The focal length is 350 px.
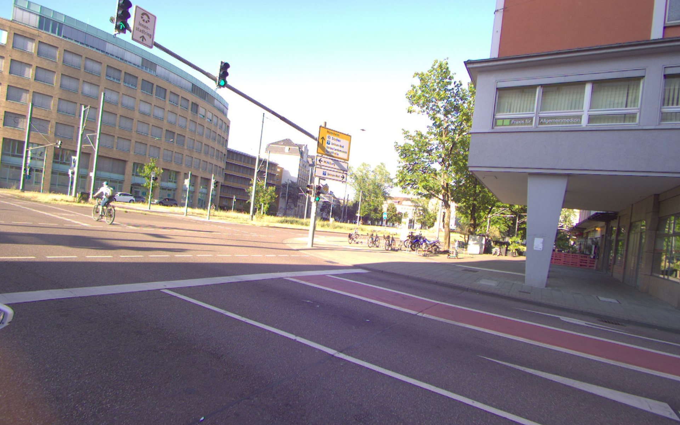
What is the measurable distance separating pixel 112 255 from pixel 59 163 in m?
59.5

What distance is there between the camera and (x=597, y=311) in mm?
9549

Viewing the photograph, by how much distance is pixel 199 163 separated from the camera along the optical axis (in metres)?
76.2

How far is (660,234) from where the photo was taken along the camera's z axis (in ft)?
45.7

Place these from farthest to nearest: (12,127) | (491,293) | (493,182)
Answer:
1. (12,127)
2. (493,182)
3. (491,293)

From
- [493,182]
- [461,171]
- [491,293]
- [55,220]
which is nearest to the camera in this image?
[491,293]

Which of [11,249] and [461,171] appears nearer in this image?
[11,249]

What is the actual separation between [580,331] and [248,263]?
8.16 metres

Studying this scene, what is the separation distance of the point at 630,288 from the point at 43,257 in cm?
2095

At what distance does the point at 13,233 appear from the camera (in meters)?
9.28

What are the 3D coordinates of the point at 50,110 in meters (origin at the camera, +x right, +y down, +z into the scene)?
(-42.68, -14.48, 52.14)

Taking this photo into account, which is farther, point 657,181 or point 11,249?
point 657,181

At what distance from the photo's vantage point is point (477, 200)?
122ft

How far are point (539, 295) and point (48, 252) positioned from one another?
1318 cm

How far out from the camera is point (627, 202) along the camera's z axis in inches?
670

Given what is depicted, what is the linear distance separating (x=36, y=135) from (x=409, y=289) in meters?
63.1

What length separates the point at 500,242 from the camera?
3777 centimetres

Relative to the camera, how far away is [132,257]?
835cm

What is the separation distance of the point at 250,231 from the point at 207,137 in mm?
62704

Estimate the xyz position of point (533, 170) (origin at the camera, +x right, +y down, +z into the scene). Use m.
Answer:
(7.10, -1.47, 12.87)

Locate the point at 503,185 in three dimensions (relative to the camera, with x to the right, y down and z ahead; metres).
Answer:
(7.79, -1.23, 16.66)

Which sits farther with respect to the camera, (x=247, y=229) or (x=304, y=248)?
(x=247, y=229)

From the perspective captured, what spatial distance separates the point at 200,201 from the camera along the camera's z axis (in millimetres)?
79120
